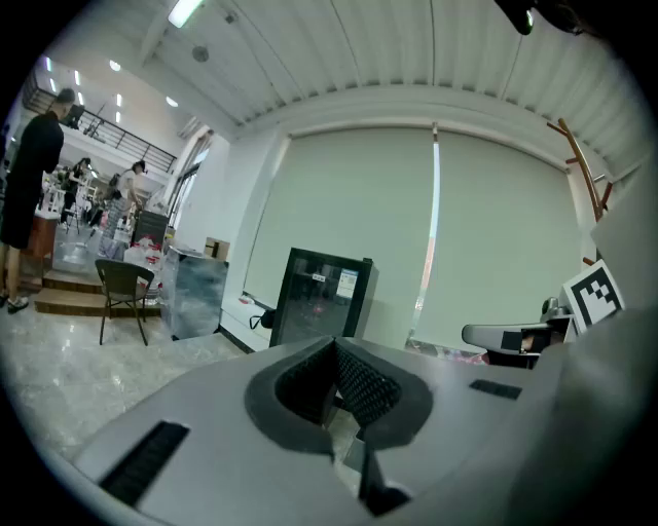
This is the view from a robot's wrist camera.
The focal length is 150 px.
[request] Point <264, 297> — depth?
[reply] About 151 cm.
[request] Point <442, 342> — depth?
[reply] About 90 cm.
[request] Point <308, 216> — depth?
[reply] About 144 cm.
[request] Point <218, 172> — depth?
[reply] About 196 cm.
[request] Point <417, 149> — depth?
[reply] About 114 cm.
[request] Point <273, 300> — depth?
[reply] About 147 cm.
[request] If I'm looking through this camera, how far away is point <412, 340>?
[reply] That's 99 cm.
